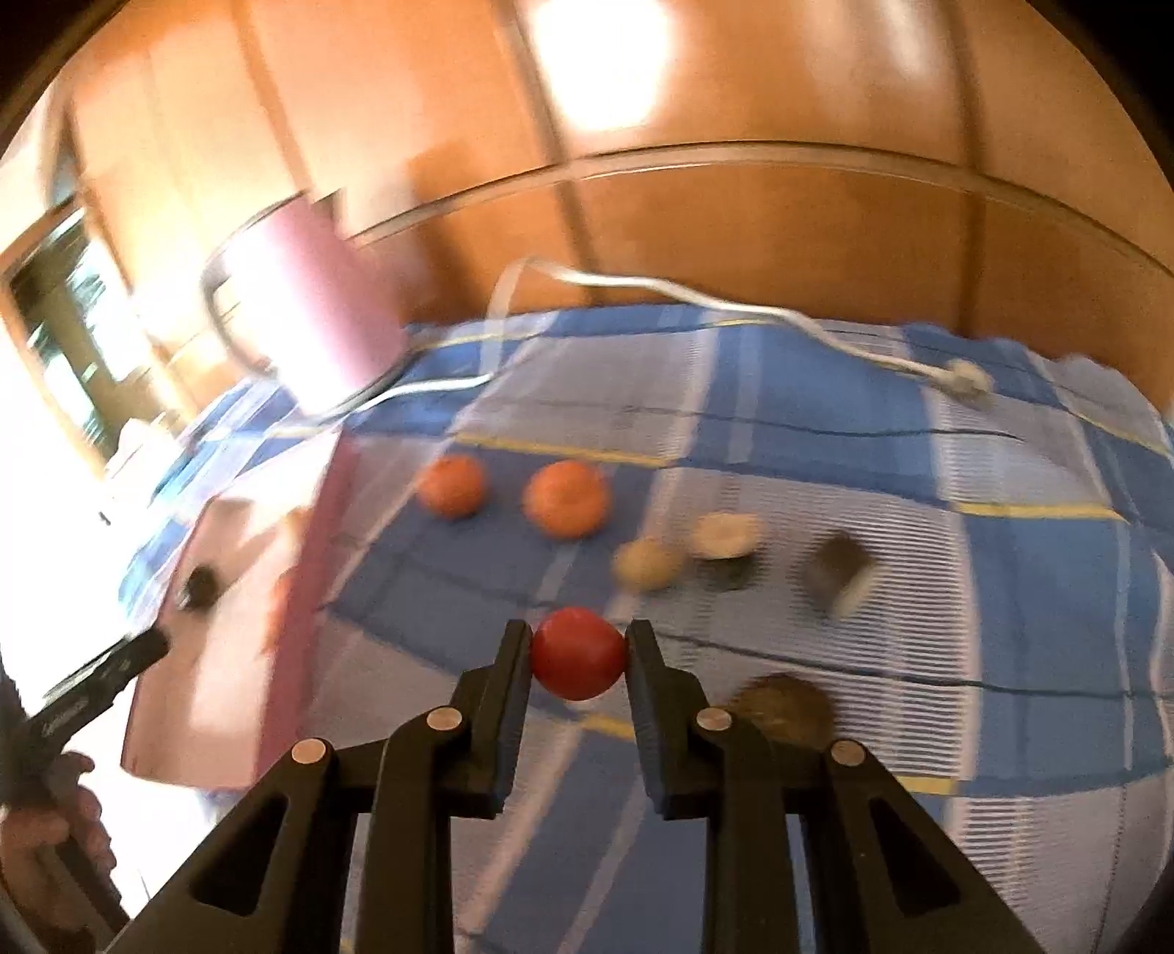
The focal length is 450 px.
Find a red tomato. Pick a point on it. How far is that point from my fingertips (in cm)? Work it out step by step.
Where the fingertips would meet: pixel (581, 636), depth ~ 12.9 cm
Red tomato: pixel (577, 650), depth ~ 11.0 cm
Ahead = object depth - fingertip depth = 11.0 - 12.9 = -1.9 cm
Right of the fingertips ~ -0.1 cm
Down from the fingertips ~ -0.2 cm
Total distance = sqrt(ahead**2 + right**2 + down**2) = sqrt((-1.9)**2 + (-0.1)**2 + (-0.2)**2) = 1.9 cm
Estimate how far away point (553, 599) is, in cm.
22.2
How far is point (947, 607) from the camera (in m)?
0.158
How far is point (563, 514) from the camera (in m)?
0.225
